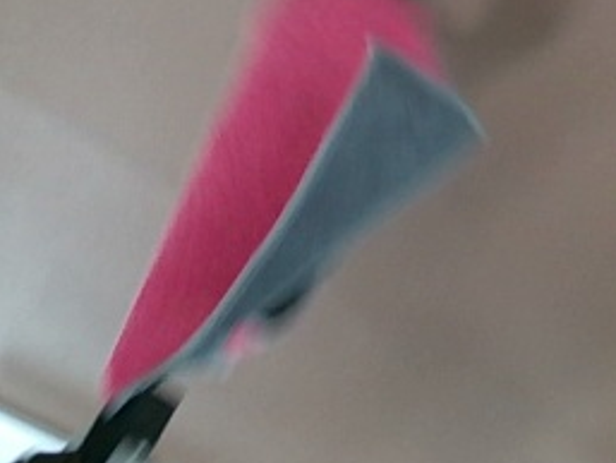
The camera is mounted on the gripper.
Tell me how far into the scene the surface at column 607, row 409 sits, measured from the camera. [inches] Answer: 29.5 in
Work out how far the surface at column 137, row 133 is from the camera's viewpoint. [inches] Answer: 27.1 in
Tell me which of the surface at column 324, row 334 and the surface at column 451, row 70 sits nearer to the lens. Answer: the surface at column 451, row 70
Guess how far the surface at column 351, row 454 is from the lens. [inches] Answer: 34.7 in
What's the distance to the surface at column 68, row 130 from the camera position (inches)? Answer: 27.8 in
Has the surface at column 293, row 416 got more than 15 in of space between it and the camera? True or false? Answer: true
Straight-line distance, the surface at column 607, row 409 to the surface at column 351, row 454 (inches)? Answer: 9.8 in
